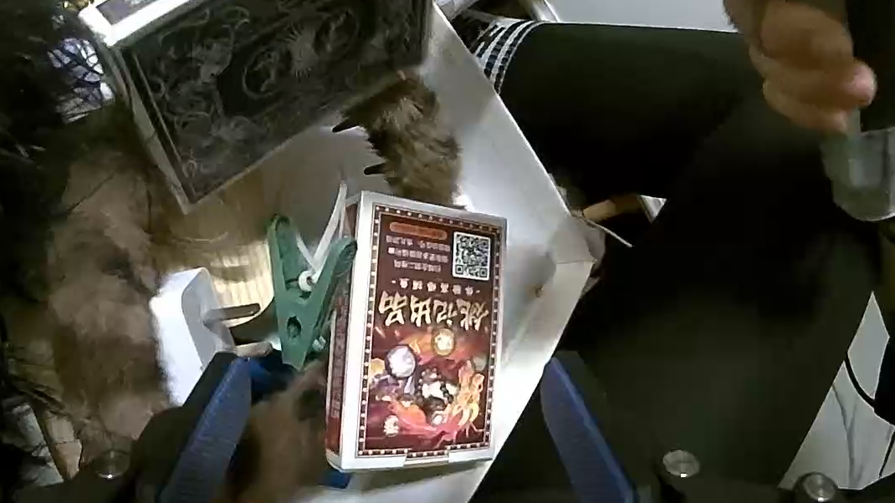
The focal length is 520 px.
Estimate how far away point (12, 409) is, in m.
0.10
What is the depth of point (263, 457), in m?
0.14
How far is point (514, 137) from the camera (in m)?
0.21
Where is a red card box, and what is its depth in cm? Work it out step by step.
Position in the image: (416, 340)
Edges: (409, 468), (422, 203)
Size in pixels = √((422 - 409)² + (468 - 203)²) = 265 px
Physical size ≈ 8.6 cm
Depth = focal length × physical size / size in pixels = 520 × 8.6 / 265 = 16.9 cm
